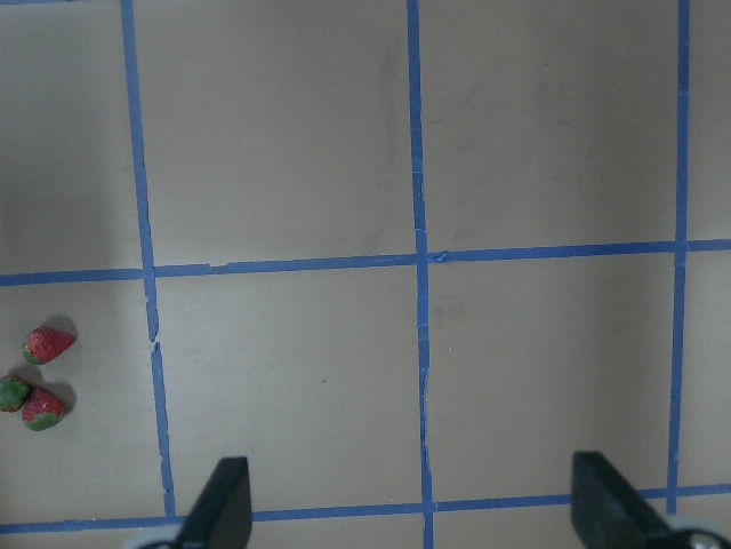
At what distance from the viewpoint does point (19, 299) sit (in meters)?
0.471

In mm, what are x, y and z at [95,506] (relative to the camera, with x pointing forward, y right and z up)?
(498, -256, -217)

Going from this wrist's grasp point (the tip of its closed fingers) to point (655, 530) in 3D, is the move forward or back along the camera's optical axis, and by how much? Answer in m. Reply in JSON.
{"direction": "back", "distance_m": 0.051}

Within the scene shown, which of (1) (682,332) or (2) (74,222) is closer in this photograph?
(2) (74,222)

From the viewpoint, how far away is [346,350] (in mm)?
486

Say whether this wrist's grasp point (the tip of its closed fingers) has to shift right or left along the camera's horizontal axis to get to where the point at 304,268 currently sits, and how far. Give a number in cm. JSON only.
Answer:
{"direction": "left", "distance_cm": 6.8}

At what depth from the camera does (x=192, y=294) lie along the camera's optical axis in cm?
47.5

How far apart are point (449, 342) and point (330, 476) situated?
0.169 meters

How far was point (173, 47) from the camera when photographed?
0.448 m

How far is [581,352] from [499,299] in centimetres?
9.4

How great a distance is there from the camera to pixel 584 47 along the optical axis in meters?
0.458

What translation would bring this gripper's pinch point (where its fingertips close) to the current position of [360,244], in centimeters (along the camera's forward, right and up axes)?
(31.4, -1.8, 8.6)

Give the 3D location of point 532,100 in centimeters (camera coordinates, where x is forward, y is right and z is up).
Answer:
(46.3, 14.5, 15.4)

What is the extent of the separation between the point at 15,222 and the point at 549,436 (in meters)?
0.522

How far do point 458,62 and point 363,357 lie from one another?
0.273 meters

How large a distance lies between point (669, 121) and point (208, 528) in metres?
0.505

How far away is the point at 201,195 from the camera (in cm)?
46.4

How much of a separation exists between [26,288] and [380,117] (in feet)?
1.142

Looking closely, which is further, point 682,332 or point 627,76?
point 682,332

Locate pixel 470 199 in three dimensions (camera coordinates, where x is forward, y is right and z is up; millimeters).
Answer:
(472, 92, 68)

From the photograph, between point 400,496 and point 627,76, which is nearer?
point 627,76

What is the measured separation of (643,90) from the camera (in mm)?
464

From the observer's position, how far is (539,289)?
485 mm

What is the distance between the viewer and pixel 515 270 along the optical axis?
482mm

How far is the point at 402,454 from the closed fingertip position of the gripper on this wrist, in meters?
0.358
